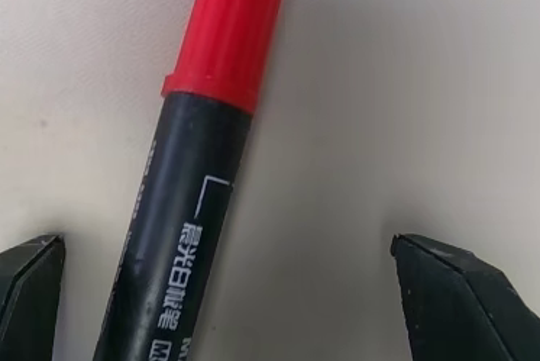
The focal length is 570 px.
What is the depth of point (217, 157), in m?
0.113
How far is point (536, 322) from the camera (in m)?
0.088
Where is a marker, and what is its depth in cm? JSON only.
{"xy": [212, 87], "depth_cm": 11.2}
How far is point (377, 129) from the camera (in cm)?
13.0
